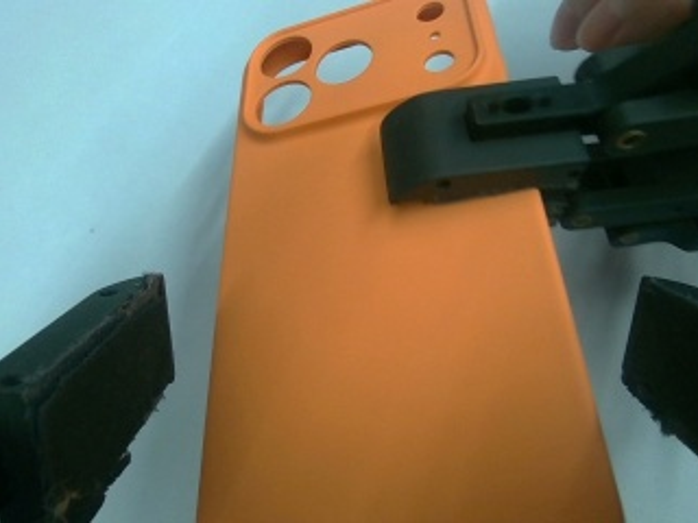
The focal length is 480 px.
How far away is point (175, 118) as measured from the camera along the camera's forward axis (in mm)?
201

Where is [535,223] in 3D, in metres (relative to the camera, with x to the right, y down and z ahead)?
(0.039, -0.008, 0.098)

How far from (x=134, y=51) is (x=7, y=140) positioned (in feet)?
0.215

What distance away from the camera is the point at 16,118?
0.196 metres

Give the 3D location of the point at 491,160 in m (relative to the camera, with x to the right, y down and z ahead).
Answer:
(0.029, -0.020, 0.094)

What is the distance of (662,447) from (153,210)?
203 millimetres

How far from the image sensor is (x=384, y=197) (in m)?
0.107

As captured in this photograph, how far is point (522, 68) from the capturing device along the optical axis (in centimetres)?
22.4

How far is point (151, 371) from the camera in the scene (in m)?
0.081

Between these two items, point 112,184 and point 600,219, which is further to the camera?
point 112,184

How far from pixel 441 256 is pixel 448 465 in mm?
40

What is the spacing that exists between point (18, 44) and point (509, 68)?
0.224 meters

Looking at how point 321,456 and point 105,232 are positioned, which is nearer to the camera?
point 321,456

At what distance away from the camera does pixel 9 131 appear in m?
0.193

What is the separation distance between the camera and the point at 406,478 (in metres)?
0.089

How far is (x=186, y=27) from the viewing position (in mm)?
221

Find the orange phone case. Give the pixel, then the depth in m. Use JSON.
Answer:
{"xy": [384, 327], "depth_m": 0.093}
